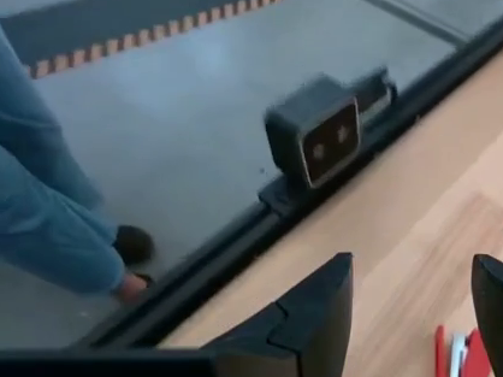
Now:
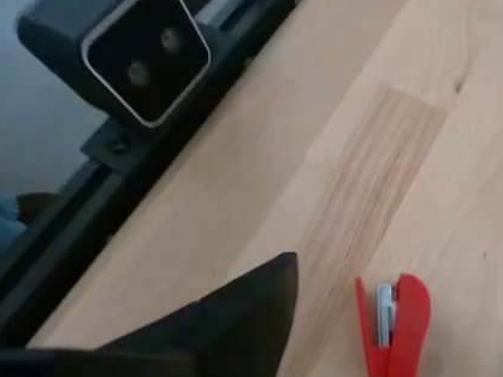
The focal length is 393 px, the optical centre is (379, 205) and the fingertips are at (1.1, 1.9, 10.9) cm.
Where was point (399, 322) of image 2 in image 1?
[468, 364]
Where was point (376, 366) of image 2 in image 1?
out of view
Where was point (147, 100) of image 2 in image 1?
[316, 169]
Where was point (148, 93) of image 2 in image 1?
[318, 164]
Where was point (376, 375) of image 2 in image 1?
out of view
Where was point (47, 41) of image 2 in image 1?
[281, 123]
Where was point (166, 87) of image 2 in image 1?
[328, 162]
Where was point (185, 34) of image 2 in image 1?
[351, 131]
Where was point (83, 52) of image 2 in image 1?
[300, 132]
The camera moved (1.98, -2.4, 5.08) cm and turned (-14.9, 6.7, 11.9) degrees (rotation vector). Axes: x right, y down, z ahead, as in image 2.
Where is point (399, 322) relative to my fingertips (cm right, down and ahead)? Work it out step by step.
In image 1: (468, 364)
Lens distortion: small
Without the rotation = (468, 364) rotated by (14.9, -6.7, -11.9) degrees = (435, 238)
Disparity in y = 238 − 322 = -84 px
Pixels from centre = 238 − 205 = 33 px
Depth = (focal length × move down − pixels from centre × move ahead) / disparity = (393 × (-2.4) − 33 × 5.08) / (-84) = (-943.2 − 167.64) / (-84) = -1110.84 / (-84) = 13.2 cm
Right of the camera = (x − centre x) × depth / focal length = (399 − 379) × 13.2 / 393 = 0.7 cm
Down from the camera = (y − centre y) × depth / focal length = (322 − 205) × 13.2 / 393 = 3.9 cm
From the fingertips = (right, down, depth) − fingertips = (0.7, 3.9, 13.2) − (1.1, 1.9, 10.9) = (-0.4, 2.0, 2.3) cm
Between the fingers? no
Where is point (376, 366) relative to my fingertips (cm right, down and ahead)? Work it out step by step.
In image 1: out of view, so can't triangulate
Depth by eye ≈ 12.9 cm
Right of the camera = (x − centre x) × depth / focal length = (376 − 379) × 12.9 / 393 = -0.1 cm
Down from the camera = (y − centre y) × depth / focal length = (366 − 205) × 12.9 / 393 = 5.3 cm
From the fingertips = (right, down, depth) − fingertips = (-0.1, 5.3, 12.9) − (1.1, 1.9, 10.9) = (-1.2, 3.4, 2.0) cm
Between the fingers? no
